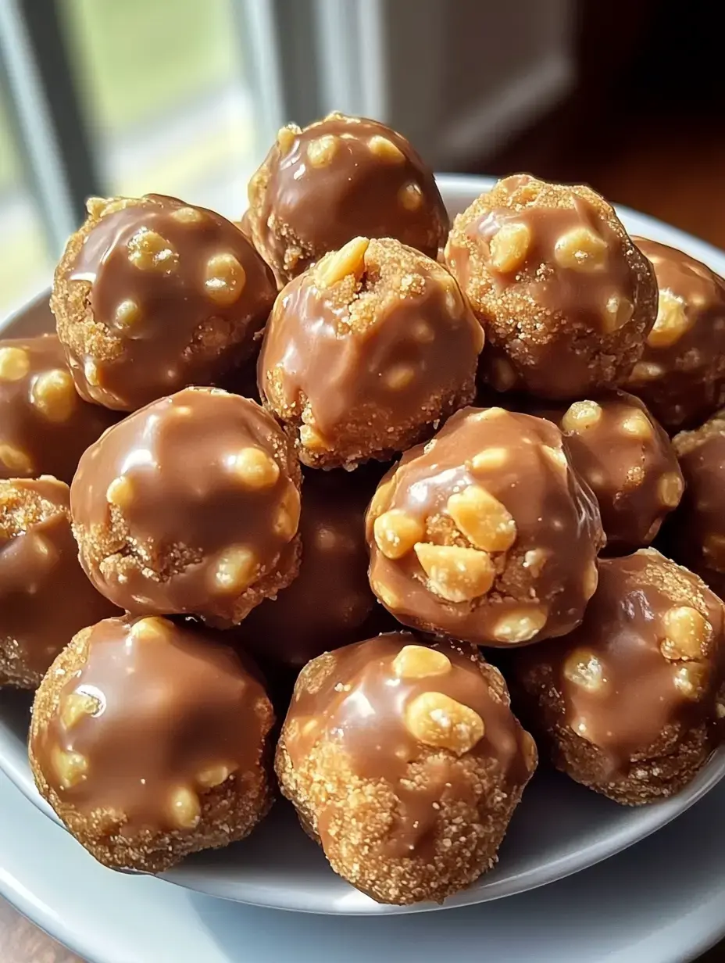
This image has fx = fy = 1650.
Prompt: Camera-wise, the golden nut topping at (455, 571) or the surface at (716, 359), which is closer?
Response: Should be the golden nut topping at (455, 571).

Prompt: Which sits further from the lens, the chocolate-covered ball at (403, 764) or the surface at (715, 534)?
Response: Looks like the surface at (715, 534).

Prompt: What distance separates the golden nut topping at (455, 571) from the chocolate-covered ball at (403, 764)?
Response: It comes to 0.028m.

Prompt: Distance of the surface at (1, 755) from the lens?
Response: Around 0.259m.

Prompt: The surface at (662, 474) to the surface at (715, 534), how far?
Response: approx 0.017m

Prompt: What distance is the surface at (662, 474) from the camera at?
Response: Its depth is about 0.258m.

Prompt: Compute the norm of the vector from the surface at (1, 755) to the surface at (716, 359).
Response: Looks like 0.133m.

